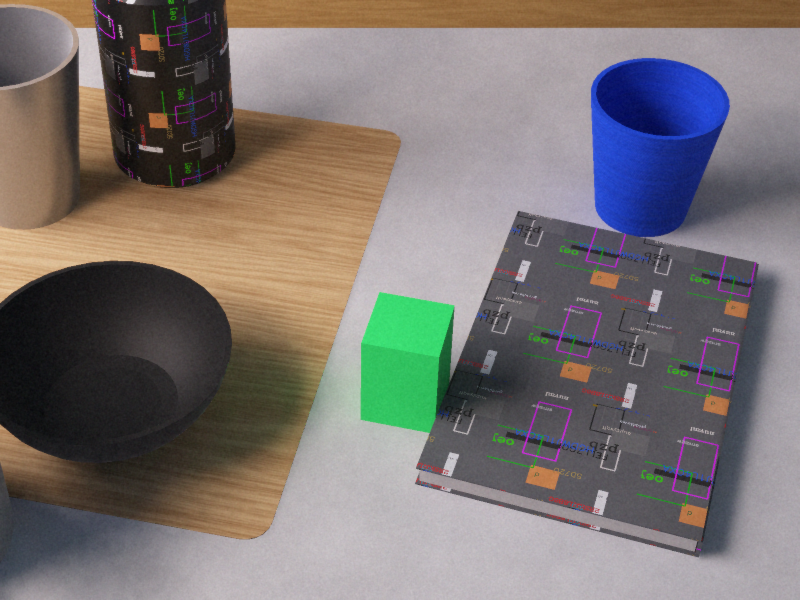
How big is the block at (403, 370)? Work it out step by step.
Actual size ≈ 6.6 cm
Edge pixels: (394, 425), (416, 298)
Apparent size = sqrt((416 - 394)^2 + (425 - 298)^2) = 129 px
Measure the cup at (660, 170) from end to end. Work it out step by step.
Actual size ≈ 10.1 cm
Edge pixels: (660, 59), (660, 235)
Apparent size = 235 - 59 = 176 px
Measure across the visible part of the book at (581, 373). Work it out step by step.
Actual size ≈ 13.8 cm
Edge pixels: (465, 344), (729, 410)
Apparent size = sqrt((729 - 465)^2 + (410 - 344)^2) = 272 px
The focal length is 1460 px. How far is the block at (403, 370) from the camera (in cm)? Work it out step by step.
Depth = focal length * actual size / apparent size = 1460 * 6.6 / 129 = 74.7 cm
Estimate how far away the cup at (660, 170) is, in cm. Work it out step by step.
Depth = focal length * actual size / apparent size = 1460 * 10.1 / 176 = 83.8 cm
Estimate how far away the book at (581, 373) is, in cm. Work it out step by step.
Depth = focal length * actual size / apparent size = 1460 * 13.8 / 272 = 74.1 cm
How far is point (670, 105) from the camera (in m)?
0.85
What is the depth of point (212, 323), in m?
0.74
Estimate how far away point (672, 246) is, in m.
0.82
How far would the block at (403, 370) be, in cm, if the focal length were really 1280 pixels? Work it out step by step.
Depth = focal length * actual size / apparent size = 1280 * 6.6 / 129 = 65.5 cm
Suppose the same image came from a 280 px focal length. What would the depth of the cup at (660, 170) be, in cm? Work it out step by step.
Depth = focal length * actual size / apparent size = 280 * 10.1 / 176 = 16.1 cm
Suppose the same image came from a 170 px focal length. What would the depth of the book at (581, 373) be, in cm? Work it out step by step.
Depth = focal length * actual size / apparent size = 170 * 13.8 / 272 = 8.6 cm
